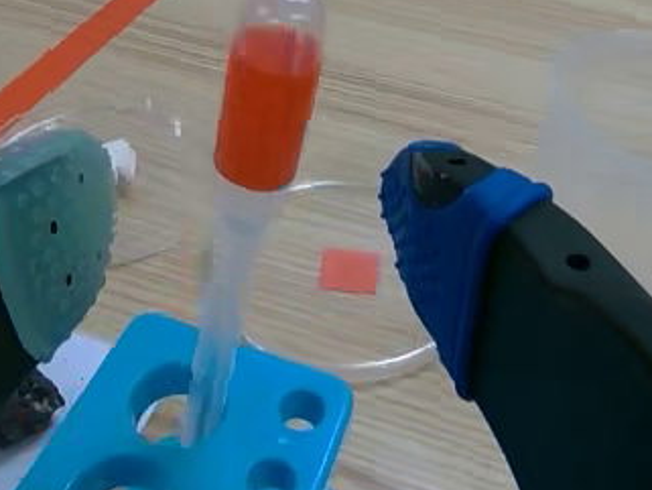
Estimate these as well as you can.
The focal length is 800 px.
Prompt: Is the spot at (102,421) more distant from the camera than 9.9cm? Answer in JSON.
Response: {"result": true}

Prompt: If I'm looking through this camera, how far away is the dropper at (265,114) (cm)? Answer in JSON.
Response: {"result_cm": 10.5}

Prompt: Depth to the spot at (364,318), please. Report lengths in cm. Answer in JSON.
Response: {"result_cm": 27.6}

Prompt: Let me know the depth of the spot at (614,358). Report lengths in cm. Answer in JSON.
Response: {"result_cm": 6.4}

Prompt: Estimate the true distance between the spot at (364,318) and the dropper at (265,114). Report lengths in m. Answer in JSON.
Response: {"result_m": 0.178}

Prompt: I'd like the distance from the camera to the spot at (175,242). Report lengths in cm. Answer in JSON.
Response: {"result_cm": 29.2}

